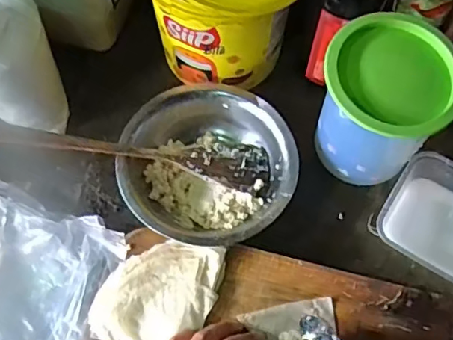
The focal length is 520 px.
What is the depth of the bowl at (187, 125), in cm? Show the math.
Opposite edges: (114, 164), (299, 164)
Real size ≈ 20.3 cm
Apparent size = 299 − 114 = 185 px
Depth = focal length × real size ÷ apparent size = 520 × 20.3 ÷ 185 = 57.1 cm
